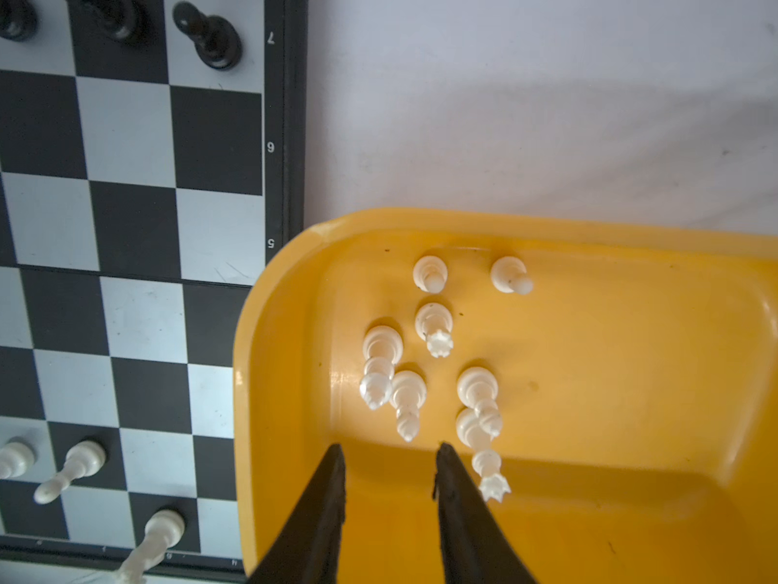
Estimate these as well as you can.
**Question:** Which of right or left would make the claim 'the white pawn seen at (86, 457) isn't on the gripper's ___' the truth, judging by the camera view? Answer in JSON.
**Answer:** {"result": "right"}

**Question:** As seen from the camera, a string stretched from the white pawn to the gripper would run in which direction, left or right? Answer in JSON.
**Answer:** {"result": "right"}

